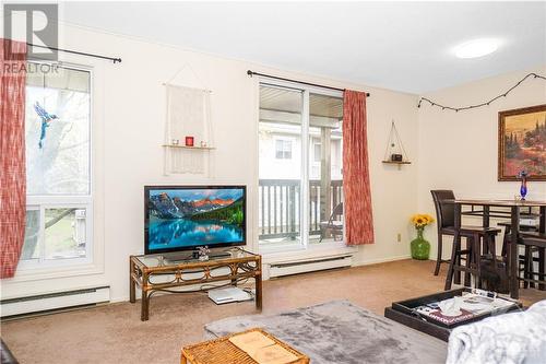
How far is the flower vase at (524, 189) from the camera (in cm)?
385.2
